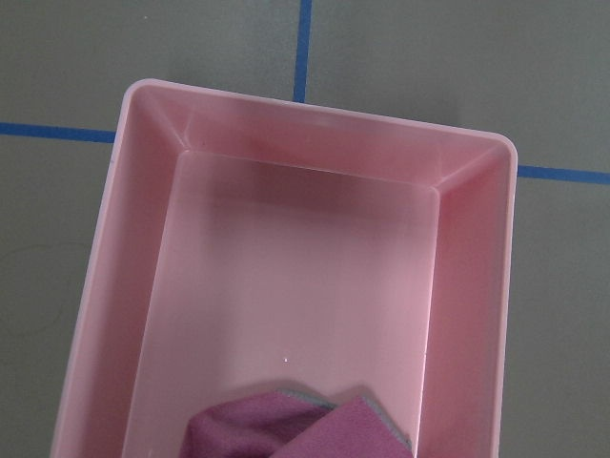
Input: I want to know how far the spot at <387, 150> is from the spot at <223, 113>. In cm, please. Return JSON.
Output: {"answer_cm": 11.7}
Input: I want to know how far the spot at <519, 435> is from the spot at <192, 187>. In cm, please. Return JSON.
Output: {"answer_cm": 33.2}
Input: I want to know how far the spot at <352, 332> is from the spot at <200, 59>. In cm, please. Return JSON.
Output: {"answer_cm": 26.2}
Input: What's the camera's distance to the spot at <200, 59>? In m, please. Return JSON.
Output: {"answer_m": 0.377}
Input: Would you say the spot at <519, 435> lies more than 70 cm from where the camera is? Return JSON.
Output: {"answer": false}
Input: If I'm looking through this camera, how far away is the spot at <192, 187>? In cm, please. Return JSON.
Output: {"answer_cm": 36.0}
